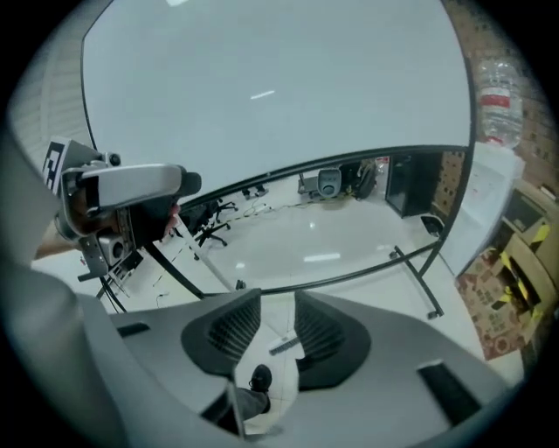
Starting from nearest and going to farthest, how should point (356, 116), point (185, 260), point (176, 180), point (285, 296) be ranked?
point (176, 180)
point (356, 116)
point (285, 296)
point (185, 260)

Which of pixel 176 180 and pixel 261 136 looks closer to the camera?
pixel 176 180

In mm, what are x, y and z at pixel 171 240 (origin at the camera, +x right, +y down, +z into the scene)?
(-2186, 354, 2235)

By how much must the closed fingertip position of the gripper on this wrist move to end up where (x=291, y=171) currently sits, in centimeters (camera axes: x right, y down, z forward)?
(3.2, -15.7, 14.7)

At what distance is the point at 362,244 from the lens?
955mm

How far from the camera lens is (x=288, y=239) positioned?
1.288 m

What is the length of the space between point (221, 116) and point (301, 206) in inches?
62.36

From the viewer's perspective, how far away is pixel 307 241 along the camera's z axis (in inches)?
46.63

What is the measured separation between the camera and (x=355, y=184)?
59.33 inches

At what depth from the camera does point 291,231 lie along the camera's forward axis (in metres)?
1.371

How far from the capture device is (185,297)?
105.6 cm

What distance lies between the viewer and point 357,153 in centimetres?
23.2

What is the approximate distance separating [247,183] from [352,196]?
1657mm

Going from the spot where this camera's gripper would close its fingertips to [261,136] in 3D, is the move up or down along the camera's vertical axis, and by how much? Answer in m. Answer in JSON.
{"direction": "up", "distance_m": 0.214}

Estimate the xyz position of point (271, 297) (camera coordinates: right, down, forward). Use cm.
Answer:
(-5.3, 52.2, 85.0)

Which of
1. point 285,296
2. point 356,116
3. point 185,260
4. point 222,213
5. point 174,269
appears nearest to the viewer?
point 356,116

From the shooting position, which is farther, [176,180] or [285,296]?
[285,296]

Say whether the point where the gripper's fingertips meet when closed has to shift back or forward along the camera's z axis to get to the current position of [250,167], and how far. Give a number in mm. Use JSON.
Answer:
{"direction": "forward", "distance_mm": 141}

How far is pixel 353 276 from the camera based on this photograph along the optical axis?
430mm

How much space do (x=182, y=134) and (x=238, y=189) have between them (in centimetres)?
17.0

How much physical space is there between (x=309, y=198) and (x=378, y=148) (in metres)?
1.643

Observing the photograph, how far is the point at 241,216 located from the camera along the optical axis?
2.015 metres

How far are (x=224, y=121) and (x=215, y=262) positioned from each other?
55.58 inches

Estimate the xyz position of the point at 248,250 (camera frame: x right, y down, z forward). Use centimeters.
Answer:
(-31.3, 28.8, 132.1)

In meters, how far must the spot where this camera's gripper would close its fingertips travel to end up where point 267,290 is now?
0.438

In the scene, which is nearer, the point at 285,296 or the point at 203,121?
the point at 203,121

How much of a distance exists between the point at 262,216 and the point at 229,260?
0.767 metres
